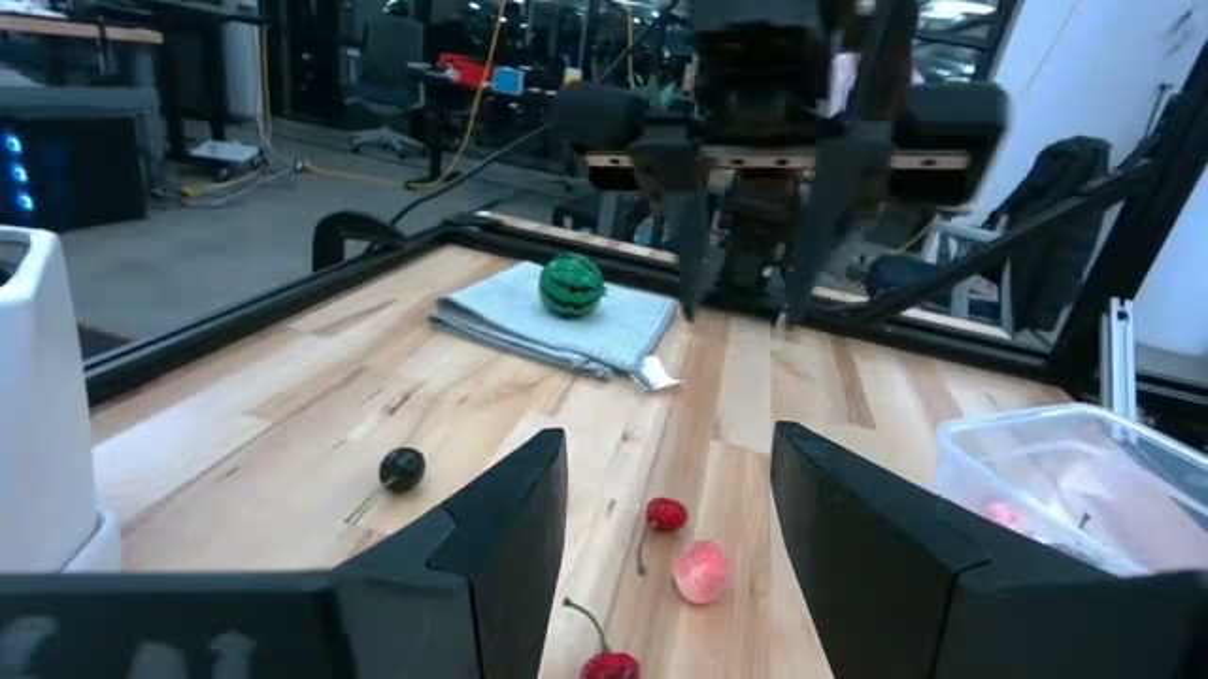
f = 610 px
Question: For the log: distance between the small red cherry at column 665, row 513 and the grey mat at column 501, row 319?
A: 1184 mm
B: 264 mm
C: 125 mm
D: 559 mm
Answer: B

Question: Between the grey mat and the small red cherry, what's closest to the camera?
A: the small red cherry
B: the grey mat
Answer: A

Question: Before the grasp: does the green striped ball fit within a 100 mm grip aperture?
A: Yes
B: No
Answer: A

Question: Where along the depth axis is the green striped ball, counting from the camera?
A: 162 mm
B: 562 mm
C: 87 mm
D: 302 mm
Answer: B

